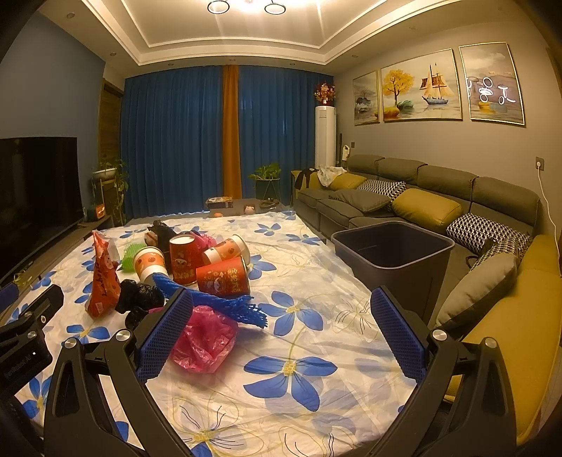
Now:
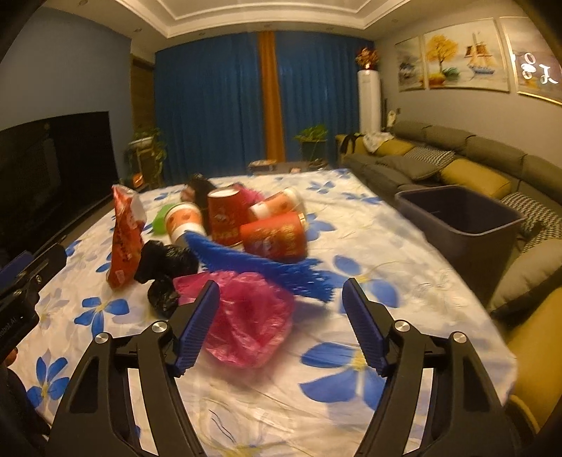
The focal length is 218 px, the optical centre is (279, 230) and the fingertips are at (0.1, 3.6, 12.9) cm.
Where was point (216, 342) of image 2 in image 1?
[181, 356]
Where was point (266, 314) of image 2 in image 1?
[215, 335]
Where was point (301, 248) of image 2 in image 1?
[244, 286]
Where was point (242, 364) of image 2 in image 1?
[199, 370]
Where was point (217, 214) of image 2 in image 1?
[177, 258]
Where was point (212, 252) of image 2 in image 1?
[174, 290]
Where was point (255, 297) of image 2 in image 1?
[207, 322]
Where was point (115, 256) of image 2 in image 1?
[95, 291]
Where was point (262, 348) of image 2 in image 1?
[213, 359]
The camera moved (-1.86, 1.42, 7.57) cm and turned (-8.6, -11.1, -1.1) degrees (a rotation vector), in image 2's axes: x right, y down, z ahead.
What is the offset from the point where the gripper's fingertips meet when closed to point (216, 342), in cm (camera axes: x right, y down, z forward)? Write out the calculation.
In image 1: (181, 356)
Lens distortion: too large to triangulate
Depth ≈ 16.1 cm
Right of the camera ≈ -5.3 cm
Down from the camera ≈ 9.5 cm
Offset = (right, down, depth) - fingertips = (-5.3, 9.5, 16.1) - (0.1, 3.6, 12.9) = (-5.4, 5.9, 3.2) cm
Would closing now pinch that exact spot? no
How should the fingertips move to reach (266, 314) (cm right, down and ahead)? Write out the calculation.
In image 1: (215, 335)
Lens distortion: too large to triangulate
Depth ≈ 17.6 cm
Right of the camera ≈ -1.1 cm
Down from the camera ≈ 7.1 cm
Offset = (right, down, depth) - fingertips = (-1.1, 7.1, 17.6) - (0.1, 3.6, 12.9) = (-1.2, 3.5, 4.7) cm
Would closing now pinch that exact spot? no
